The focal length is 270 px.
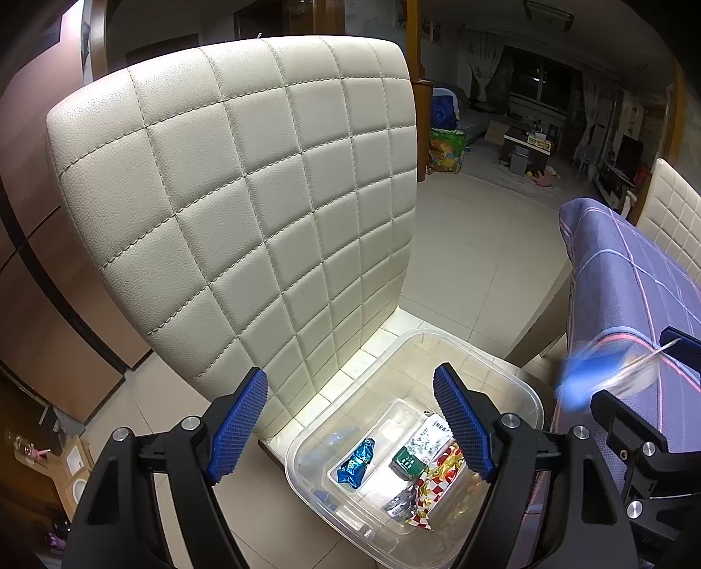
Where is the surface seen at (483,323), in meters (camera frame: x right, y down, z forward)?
(0.595, 0.119, 1.100)

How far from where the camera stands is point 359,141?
0.26 m

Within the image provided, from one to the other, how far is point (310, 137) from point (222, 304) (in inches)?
6.59

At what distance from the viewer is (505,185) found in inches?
84.31

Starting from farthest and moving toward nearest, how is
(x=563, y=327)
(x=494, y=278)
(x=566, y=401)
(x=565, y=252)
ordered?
(x=565, y=252) > (x=494, y=278) > (x=563, y=327) > (x=566, y=401)

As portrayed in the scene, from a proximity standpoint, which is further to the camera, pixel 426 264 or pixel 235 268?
pixel 426 264

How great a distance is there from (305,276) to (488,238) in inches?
62.90

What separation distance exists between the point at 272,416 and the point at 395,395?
0.20 meters

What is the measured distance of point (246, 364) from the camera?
0.828 feet

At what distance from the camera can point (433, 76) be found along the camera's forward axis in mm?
3116

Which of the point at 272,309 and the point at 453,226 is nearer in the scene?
the point at 272,309

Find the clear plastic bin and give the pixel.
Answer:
[532, 405]

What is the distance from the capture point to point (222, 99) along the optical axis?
138 millimetres

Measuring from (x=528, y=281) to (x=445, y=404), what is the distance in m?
1.52

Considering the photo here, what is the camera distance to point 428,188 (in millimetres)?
1984

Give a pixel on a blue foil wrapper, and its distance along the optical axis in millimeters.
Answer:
(355, 462), 342 millimeters

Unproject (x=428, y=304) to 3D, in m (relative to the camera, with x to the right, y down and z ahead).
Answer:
(0.353, 0.035, 1.189)

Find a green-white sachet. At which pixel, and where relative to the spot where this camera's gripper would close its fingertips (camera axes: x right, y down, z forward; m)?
(413, 455), offset (0.091, 0.195, 0.203)

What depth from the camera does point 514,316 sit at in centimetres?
111.7

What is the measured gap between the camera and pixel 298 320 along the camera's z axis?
0.31m
